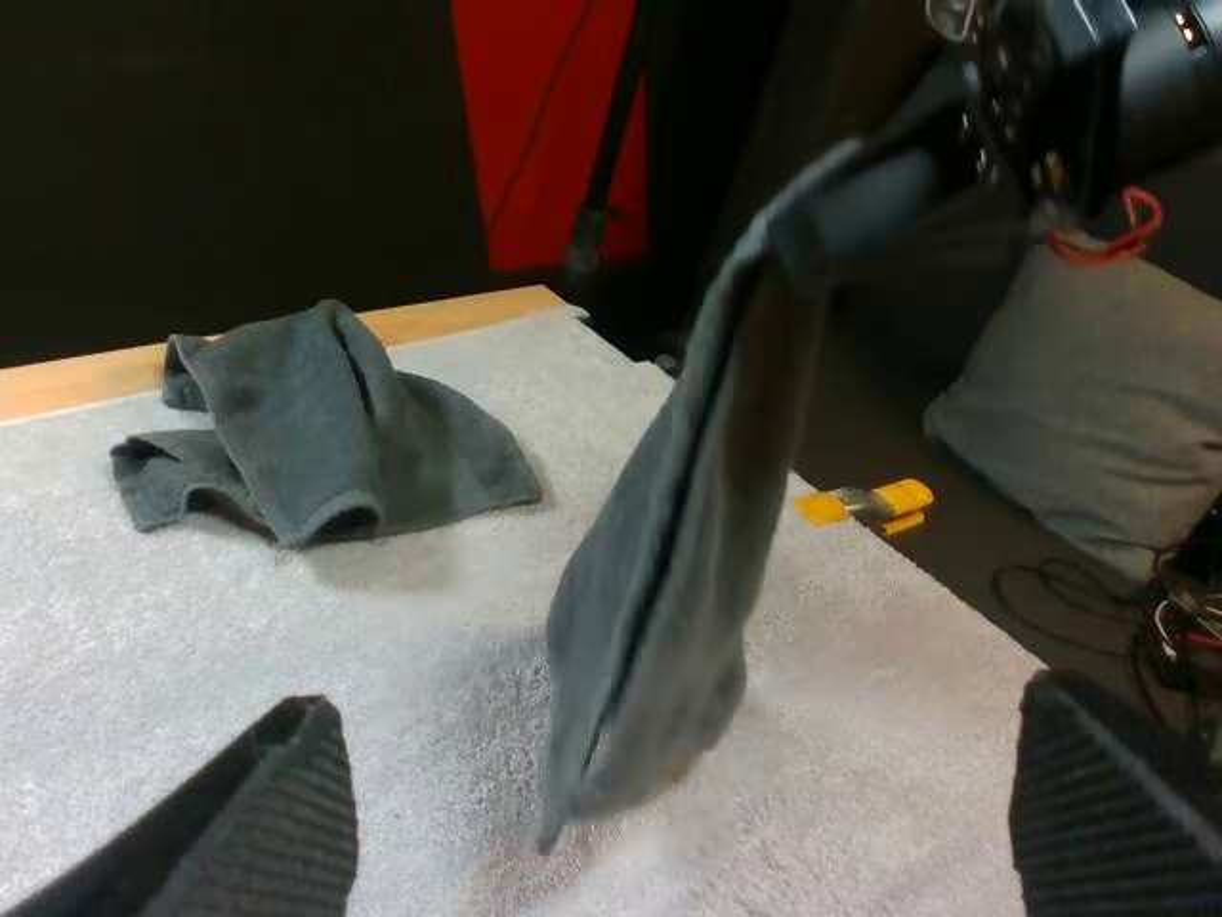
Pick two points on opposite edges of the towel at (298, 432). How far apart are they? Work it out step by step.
Real size ≈ 21.8 cm
Edges: (113, 475), (461, 395)
Size in pixels = √((461 - 113)² + (475 - 395)²) = 357 px
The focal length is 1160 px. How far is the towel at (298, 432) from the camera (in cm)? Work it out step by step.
Depth = focal length · real size / size in pixels = 1160 · 21.8 / 357 = 70.8 cm
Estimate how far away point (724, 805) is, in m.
0.573
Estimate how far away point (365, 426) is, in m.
0.675
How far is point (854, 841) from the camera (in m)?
0.577
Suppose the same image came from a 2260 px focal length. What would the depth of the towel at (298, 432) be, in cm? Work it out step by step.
Depth = focal length · real size / size in pixels = 2260 · 21.8 / 357 = 138.0 cm
